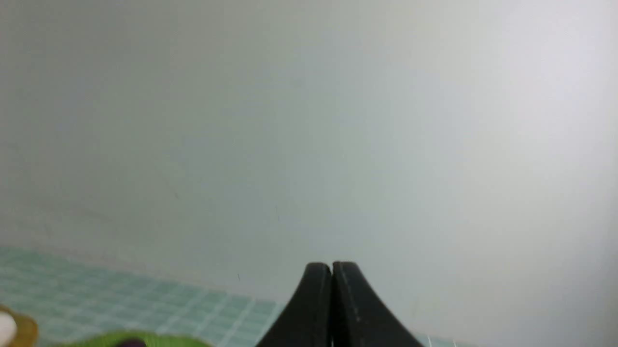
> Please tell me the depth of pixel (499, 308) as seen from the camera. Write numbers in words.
Six hundred sixty-two millimetres
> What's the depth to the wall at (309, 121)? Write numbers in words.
Six hundred thirty-nine millimetres
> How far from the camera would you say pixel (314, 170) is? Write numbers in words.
Six hundred fifty-three millimetres
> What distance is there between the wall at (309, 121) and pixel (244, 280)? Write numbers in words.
Two hundred eighty millimetres
